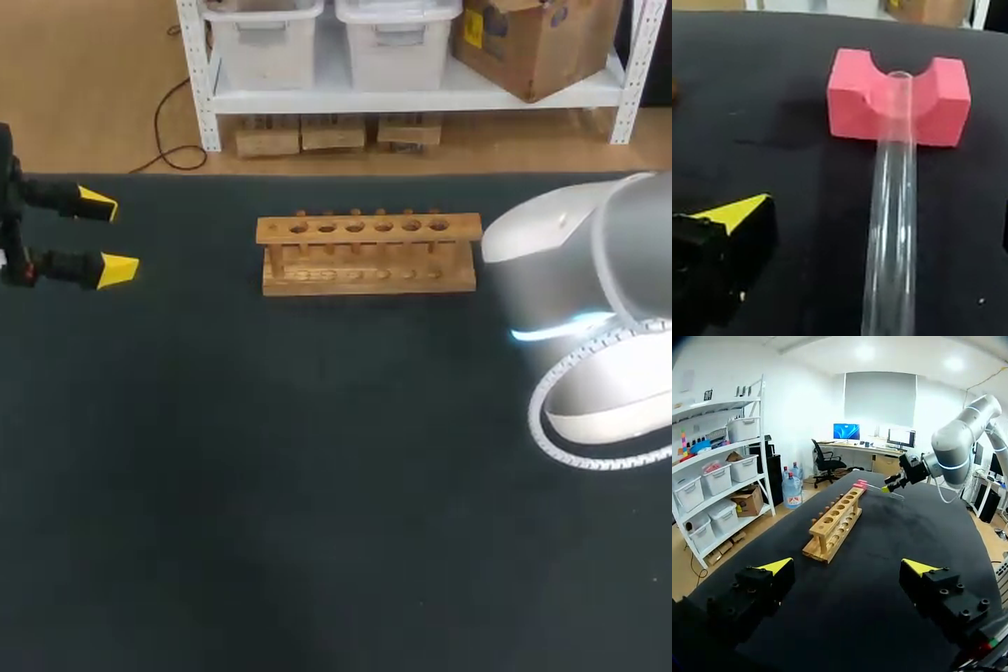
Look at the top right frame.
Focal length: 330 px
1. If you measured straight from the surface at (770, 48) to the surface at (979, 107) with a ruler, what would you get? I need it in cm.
Roughly 18.1 cm
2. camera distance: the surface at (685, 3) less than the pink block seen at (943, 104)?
No
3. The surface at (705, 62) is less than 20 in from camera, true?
Yes
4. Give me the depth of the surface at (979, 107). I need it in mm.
Roughly 220 mm
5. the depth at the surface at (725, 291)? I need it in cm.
Roughly 8.1 cm
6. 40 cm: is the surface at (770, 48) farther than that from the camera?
No
